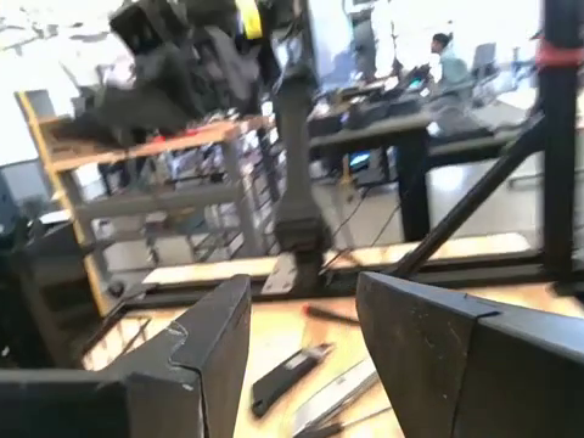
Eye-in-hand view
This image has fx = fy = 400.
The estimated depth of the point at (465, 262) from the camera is 64.4 cm.
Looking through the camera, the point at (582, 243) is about 60.9 cm away.
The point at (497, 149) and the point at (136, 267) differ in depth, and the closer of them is the point at (497, 149).
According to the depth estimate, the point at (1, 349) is 41.1 cm from the camera.
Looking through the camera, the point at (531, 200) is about 289.8 cm away.
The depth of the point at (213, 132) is 204.3 cm.
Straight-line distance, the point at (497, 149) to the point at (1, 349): 108.7 cm.
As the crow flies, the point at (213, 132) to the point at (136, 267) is 163.3 cm.
